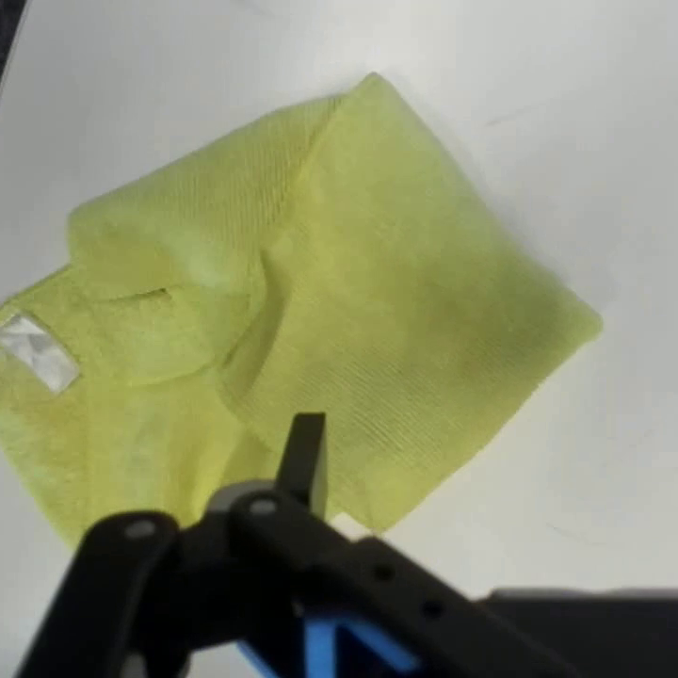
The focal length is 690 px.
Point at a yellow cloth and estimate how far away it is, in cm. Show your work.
Pixel: (298, 276)
Edges: (118, 189), (407, 512)
Size in pixels = √((407 - 118)² + (512 - 189)²) = 433 px
Physical size ≈ 15.4 cm
Depth = focal length · physical size / size in pixels = 690 · 15.4 / 433 = 24.5 cm
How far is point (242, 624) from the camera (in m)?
0.115
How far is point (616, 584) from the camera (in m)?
0.282
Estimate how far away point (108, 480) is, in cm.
30.2
